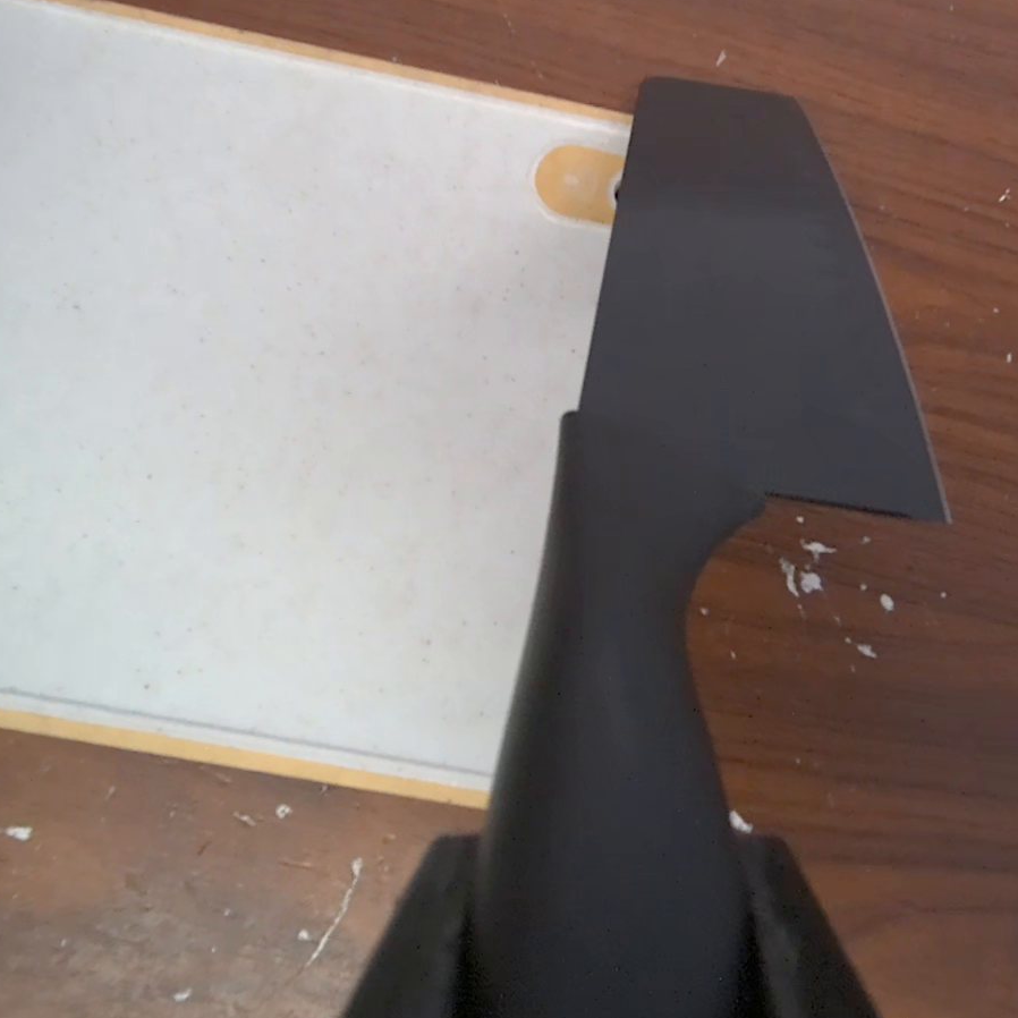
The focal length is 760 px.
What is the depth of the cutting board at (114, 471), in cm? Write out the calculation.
Actual size: about 21.1 cm
Edge pixels: (59, 735), (210, 25)
Size in the image = sqrt((210 - 59)^2 + (735 - 25)^2) = 726 px
Depth = focal length * actual size / size in the image = 760 * 21.1 / 726 = 22.1 cm
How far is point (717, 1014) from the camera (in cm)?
6.4
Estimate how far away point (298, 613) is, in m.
0.21
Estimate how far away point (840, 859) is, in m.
0.21
